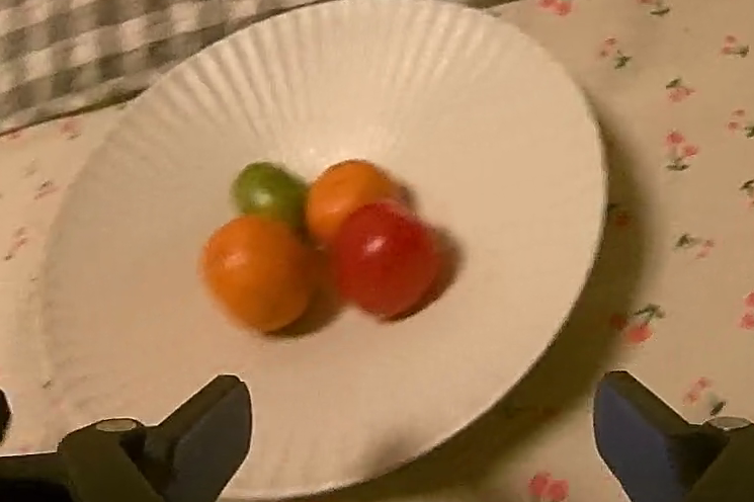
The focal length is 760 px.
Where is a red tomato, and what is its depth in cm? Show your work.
Location: (384, 259)
Edges: (341, 226), (432, 300)
Apparent size = √((432 − 341)² + (300 − 226)²) = 117 px
Actual size ≈ 3.9 cm
Distance = focal length × actual size / apparent size = 760 × 3.9 / 117 = 25.3 cm
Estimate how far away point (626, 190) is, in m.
0.28
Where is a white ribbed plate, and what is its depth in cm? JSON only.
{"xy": [503, 115], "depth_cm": 27.5}
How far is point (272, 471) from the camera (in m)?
0.20
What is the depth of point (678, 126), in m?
0.29
